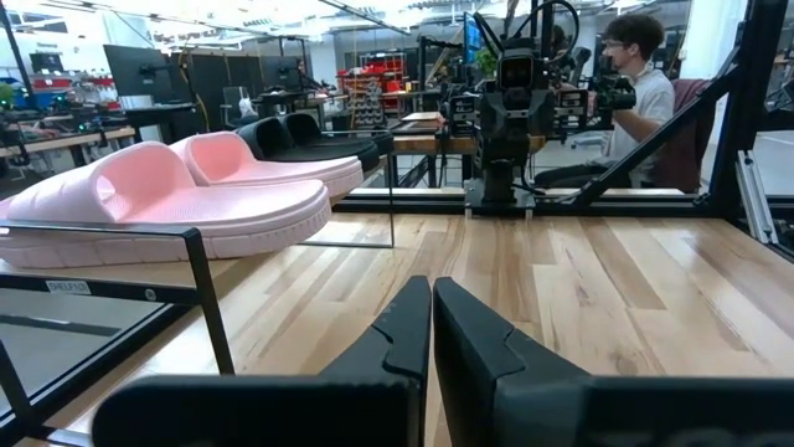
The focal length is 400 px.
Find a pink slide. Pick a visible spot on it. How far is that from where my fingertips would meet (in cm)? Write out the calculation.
Where the fingertips would meet: pixel (437, 297), depth ≈ 11.0 cm
Pink slide: pixel (216, 155), depth ≈ 36.2 cm
Ahead = object depth - fingertip depth = 36.2 - 11.0 = 25.2 cm
Right of the fingertips ≈ -17.6 cm
Down from the fingertips ≈ -8.3 cm
Total distance = √(ahead² + right² + down²) = √(25.2² + (-17.6)² + (-8.3)²) = 31.8 cm
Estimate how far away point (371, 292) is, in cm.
51.0
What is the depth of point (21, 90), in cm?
327.5
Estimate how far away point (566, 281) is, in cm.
50.5
